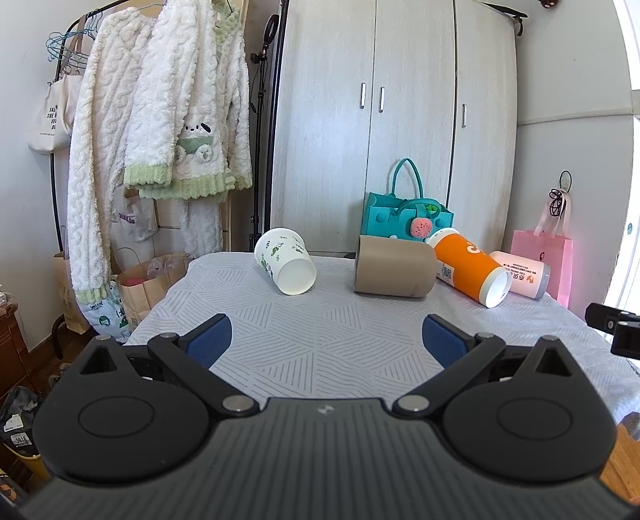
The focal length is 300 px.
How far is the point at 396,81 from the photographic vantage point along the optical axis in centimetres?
97.9

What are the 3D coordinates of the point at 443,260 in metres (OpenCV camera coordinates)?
(0.182, 0.020, 0.428)

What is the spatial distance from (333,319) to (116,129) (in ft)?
2.723

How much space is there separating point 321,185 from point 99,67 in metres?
0.873

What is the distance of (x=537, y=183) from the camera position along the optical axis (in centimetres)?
99.8

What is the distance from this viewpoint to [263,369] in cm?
23.3

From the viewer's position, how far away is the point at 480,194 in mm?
1143

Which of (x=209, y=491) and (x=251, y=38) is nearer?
(x=209, y=491)

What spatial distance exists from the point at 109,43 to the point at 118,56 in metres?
0.059

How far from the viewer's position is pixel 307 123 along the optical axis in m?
1.000

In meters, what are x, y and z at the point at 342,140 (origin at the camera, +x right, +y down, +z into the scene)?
(0.067, -0.386, 1.029)

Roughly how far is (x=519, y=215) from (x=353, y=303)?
1162 millimetres

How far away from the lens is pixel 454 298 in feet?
1.306

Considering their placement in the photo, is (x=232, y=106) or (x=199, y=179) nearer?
(x=199, y=179)

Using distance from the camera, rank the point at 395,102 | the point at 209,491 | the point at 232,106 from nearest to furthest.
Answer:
the point at 209,491 < the point at 232,106 < the point at 395,102

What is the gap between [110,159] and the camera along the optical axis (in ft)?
2.258

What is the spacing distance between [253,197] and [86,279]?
86.1 cm

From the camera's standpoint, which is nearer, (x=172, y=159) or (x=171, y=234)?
(x=172, y=159)

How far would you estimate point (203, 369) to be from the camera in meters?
0.072

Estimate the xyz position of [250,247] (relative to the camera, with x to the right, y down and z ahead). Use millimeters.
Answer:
(-341, -1, 1369)

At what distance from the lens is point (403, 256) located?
1.210ft

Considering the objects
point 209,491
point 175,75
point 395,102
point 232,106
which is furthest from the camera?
point 395,102

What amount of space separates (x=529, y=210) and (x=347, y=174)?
0.802 m
